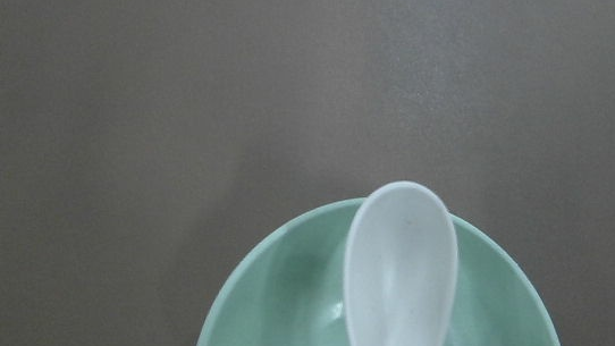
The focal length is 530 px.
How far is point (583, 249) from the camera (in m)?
0.280
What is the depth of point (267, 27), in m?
0.286
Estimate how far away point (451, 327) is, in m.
0.230
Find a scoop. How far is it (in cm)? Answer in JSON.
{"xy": [402, 261], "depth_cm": 16.9}
